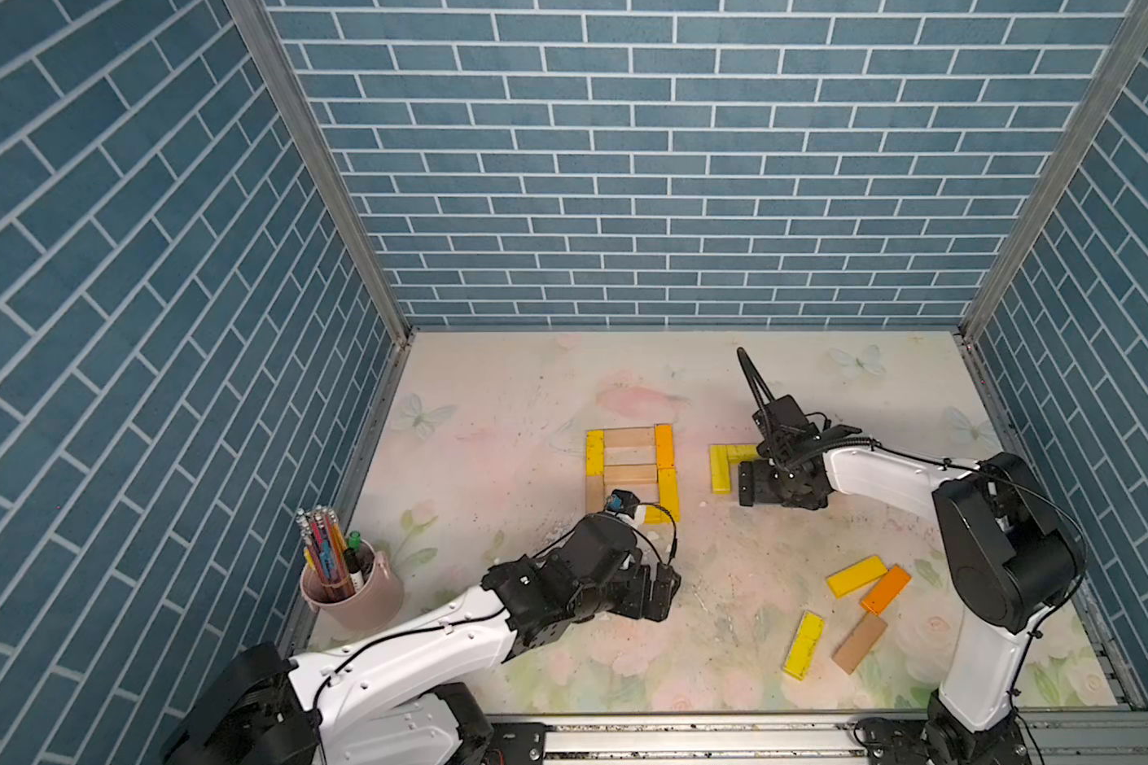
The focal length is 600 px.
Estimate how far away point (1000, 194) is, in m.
1.04
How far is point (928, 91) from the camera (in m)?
0.90
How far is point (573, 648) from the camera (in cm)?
84.5
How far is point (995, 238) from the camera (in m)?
1.11
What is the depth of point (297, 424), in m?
0.93
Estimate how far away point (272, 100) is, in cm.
87.2
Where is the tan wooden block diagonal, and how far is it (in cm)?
(612, 472), 100.8 cm
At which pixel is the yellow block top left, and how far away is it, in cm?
(595, 440), 105.2 cm
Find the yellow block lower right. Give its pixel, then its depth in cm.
(799, 653), 82.7 cm
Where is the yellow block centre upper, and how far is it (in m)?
(668, 485), 0.994 m
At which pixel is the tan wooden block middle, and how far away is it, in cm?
(593, 485), 99.6 cm
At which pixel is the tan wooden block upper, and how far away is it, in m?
(615, 438), 1.056 m
